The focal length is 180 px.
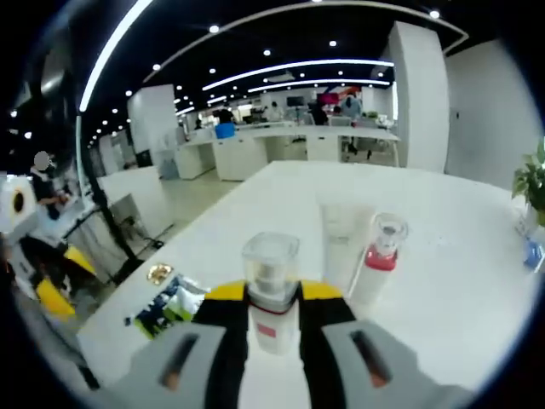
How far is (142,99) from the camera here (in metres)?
2.819

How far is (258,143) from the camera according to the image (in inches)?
101.56

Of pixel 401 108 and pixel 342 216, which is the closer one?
pixel 342 216

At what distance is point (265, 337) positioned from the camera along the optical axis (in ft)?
0.353

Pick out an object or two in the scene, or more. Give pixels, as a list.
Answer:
- clear-capped white pump bottle (271, 290)

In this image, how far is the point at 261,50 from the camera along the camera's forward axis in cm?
299.7

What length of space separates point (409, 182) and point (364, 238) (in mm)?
660

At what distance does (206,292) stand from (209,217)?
0.290m

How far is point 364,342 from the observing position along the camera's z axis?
48 mm

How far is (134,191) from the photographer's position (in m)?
1.404

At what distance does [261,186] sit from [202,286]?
1.587 feet

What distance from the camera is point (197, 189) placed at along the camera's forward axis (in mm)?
2854

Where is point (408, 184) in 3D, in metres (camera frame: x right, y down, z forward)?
(0.559, -0.074, 0.583)

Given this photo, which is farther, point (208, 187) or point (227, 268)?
point (208, 187)

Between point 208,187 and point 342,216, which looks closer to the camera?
point 342,216

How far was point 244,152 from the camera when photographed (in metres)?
2.621

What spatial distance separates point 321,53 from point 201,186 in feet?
13.743

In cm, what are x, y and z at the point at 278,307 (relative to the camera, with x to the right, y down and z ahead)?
(0.3, 6.0, 8.9)
